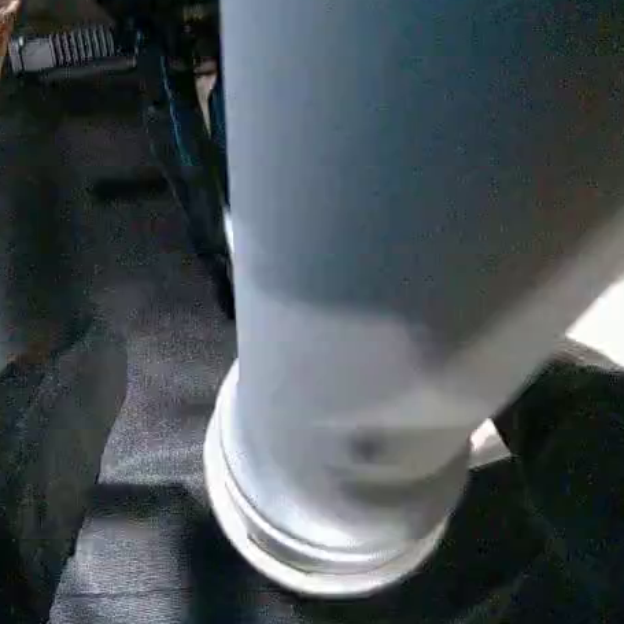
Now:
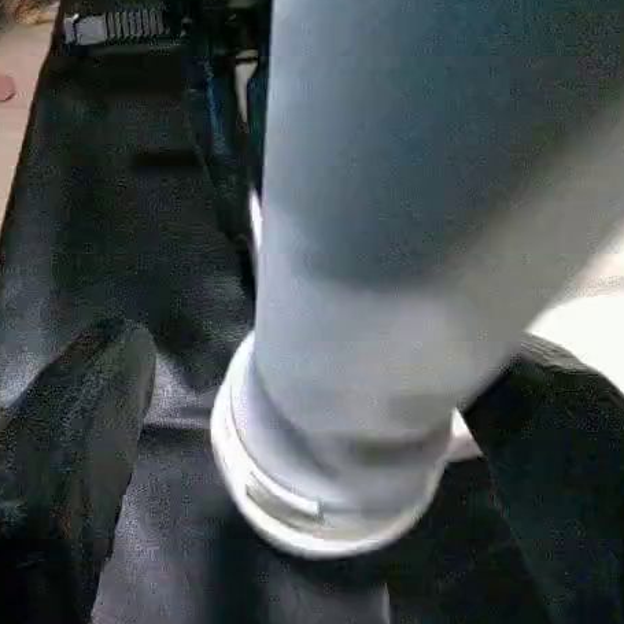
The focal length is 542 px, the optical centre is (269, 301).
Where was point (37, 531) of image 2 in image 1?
on the gripper
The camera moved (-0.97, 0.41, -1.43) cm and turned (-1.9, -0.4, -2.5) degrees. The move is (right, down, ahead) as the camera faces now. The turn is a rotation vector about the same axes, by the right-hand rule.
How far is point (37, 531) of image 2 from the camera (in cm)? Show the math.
Match in image 1: it moves with the camera, so can't triangulate
Estimated depth ≈ 6.2 cm
